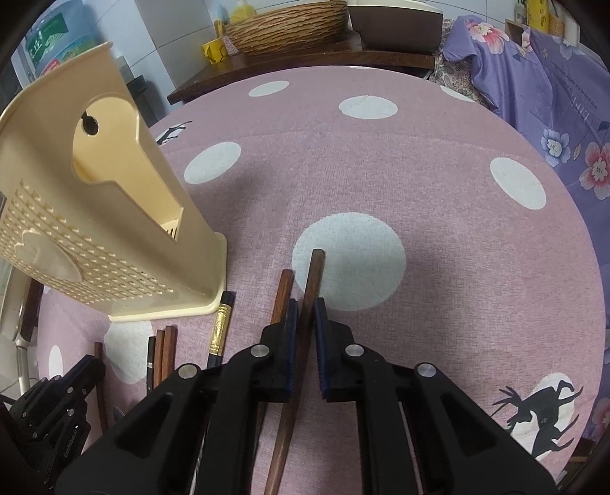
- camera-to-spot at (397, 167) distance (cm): 17.5
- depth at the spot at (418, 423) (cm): 4.8
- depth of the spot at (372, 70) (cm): 30.8
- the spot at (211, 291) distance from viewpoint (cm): 13.4
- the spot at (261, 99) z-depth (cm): 30.0
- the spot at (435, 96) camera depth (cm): 23.6
